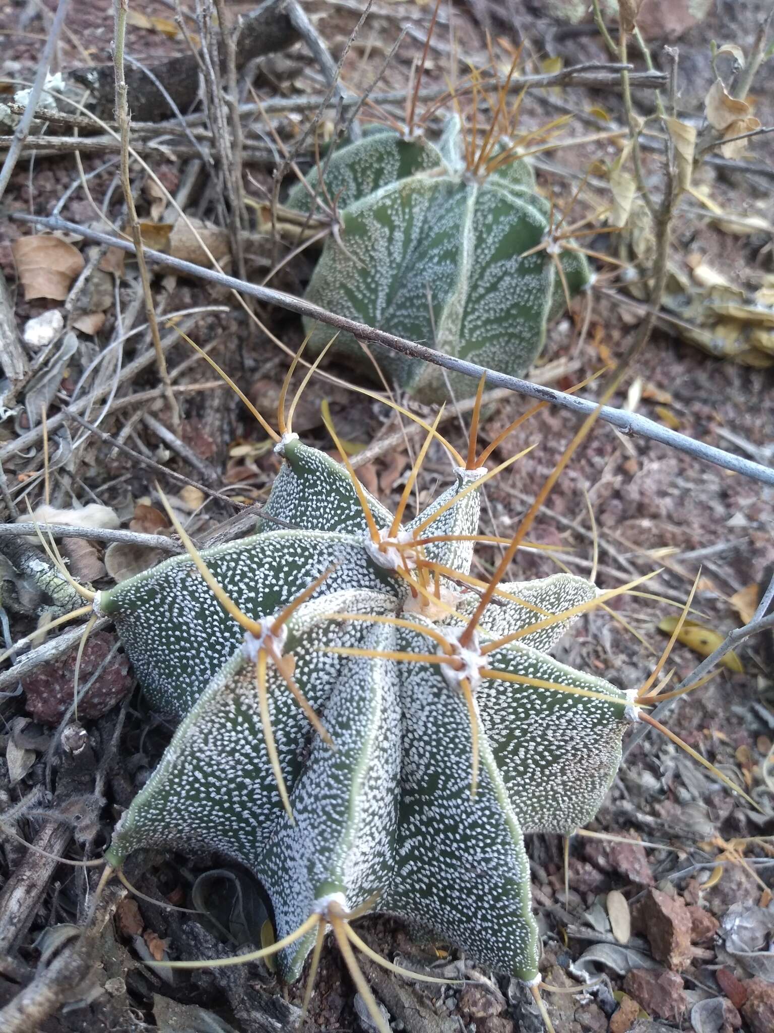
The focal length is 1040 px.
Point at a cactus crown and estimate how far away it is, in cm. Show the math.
Pixel: (442, 245)
Opposite edges: (389, 124), (507, 372)
Apparent span = √((507 - 389)² + (372 - 124)²) = 275 px
Physical span ≈ 10.0 cm
Distance from the camera = focal length · physical span / apparent span = 1040 · 10.0 / 275 = 37.8 cm
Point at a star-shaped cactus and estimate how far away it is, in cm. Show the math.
Pixel: (367, 713)
Opposite edges: (181, 531), (535, 928)
Apparent span = √((535 - 181)² + (928 - 531)²) = 532 px
Physical span ≈ 13.2 cm
Distance from the camera = focal length · physical span / apparent span = 1040 · 13.2 / 532 = 25.8 cm
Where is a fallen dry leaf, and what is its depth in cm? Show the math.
Pixel: (74, 517)
Opposite edges: (19, 515), (118, 518)
Apparent span = √((118 - 19)² + (518 - 515)²) = 99 px
Physical span ≈ 3.0 cm
Distance from the camera = focal length · physical span / apparent span = 1040 · 3.0 / 99 = 31.5 cm
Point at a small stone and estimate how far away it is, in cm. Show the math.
Pixel: (61, 682)
Opposite edges: (27, 704), (128, 660)
Apparent span = √((128 - 27)² + (704 - 660)²) = 110 px
Physical span ≈ 3.1 cm
Distance from the camera = focal length · physical span / apparent span = 1040 · 3.1 / 110 = 29.3 cm
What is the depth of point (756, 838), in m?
0.34
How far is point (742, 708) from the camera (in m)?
0.38
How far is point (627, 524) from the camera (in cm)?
42.2
